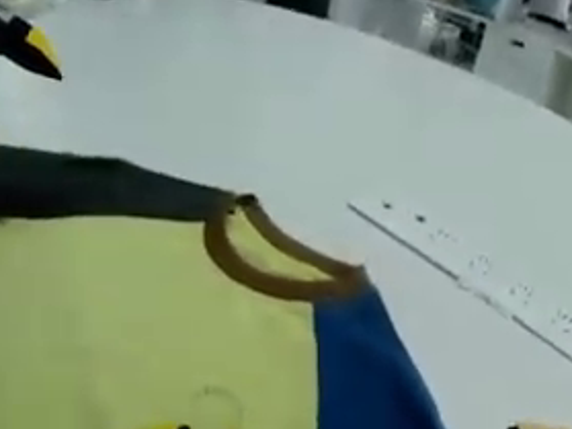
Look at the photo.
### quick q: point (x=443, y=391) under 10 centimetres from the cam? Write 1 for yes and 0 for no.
0

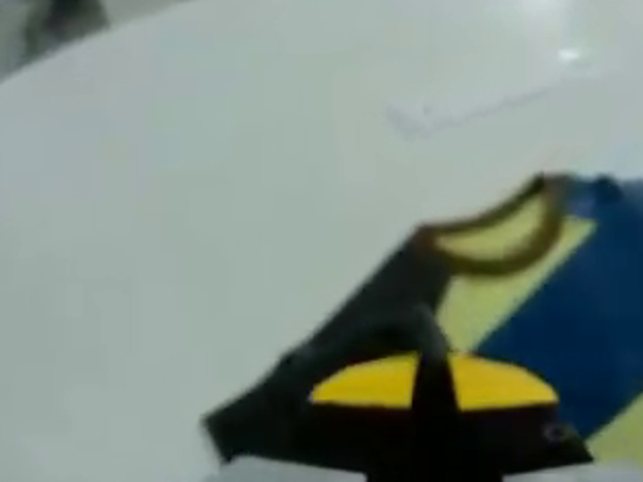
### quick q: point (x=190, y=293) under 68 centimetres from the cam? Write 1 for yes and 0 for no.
1

